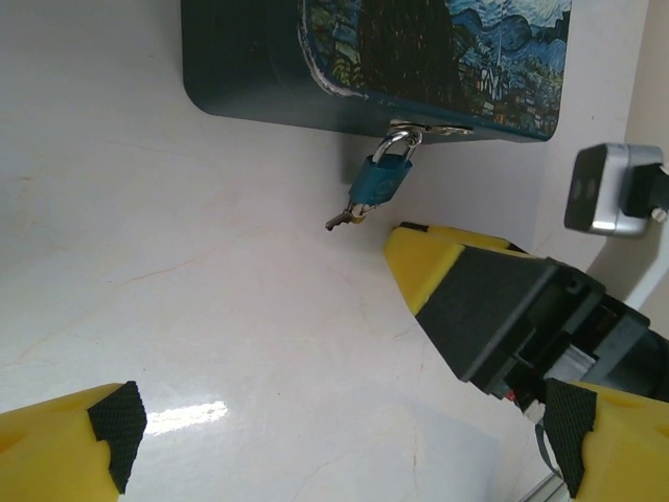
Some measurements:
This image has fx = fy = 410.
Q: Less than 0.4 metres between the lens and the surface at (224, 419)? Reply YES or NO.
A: YES.
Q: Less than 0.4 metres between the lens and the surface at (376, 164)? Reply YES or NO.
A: YES.
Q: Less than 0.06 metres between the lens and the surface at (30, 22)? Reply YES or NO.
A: NO.
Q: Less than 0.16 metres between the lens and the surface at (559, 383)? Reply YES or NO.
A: YES.
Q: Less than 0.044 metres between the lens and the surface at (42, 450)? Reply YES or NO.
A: NO.
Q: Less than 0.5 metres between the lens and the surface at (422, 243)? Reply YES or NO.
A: YES.
